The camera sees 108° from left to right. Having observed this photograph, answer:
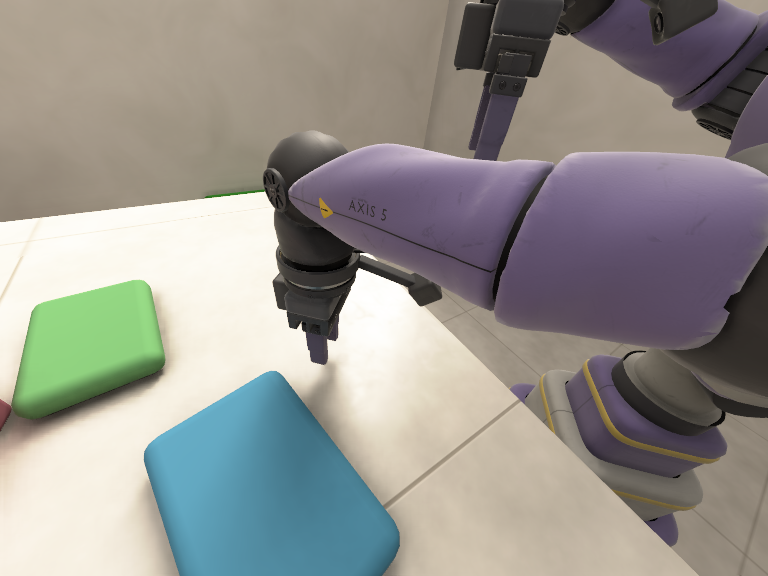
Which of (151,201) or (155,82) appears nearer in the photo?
(155,82)

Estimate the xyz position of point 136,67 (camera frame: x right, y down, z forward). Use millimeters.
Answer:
(-1228, -1094, 1372)

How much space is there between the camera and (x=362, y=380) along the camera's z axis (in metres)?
0.319

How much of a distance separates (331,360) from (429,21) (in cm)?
261.7

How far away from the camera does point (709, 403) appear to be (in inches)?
13.71

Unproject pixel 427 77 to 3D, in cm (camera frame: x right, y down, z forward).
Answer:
(34.8, -168.6, 221.4)

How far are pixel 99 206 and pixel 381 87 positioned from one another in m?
1.978

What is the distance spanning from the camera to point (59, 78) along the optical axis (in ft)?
4.157

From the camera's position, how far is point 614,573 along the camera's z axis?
0.702 feet

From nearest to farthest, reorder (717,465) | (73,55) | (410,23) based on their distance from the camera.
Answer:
(717,465) → (73,55) → (410,23)

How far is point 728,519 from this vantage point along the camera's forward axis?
3.037 ft

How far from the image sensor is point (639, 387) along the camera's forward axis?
1.288ft

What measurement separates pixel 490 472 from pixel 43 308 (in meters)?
0.513

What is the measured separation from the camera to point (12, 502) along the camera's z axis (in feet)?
0.691

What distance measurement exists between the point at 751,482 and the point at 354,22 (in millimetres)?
2943

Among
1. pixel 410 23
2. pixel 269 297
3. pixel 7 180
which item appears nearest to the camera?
pixel 269 297

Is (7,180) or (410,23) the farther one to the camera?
(410,23)

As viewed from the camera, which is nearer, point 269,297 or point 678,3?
point 678,3

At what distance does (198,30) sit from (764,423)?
3255mm

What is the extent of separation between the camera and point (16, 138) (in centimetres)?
129.9

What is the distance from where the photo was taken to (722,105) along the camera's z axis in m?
0.313

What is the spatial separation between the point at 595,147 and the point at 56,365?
2.300 m

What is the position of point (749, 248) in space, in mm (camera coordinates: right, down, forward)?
(90, -10, 68)
